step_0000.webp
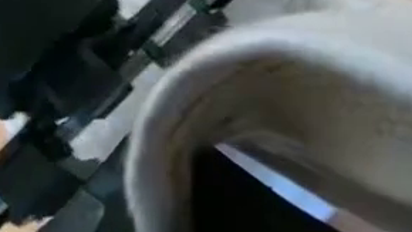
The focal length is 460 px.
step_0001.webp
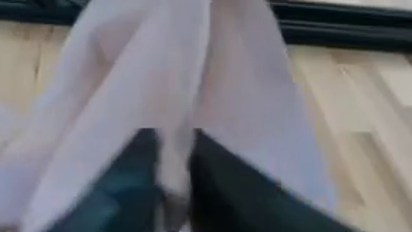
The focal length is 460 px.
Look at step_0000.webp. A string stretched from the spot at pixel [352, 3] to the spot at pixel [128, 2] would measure 0.138 m.
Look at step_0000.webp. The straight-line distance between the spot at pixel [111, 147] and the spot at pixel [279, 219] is 0.188 m.
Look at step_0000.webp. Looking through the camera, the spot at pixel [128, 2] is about 0.289 m away.
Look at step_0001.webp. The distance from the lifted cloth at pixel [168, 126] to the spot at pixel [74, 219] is 0.041 m.
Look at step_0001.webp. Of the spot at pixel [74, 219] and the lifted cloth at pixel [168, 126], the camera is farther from the lifted cloth at pixel [168, 126].
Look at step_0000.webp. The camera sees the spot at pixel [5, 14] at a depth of 0.123 m.
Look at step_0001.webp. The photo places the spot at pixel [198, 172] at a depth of 0.091 m.
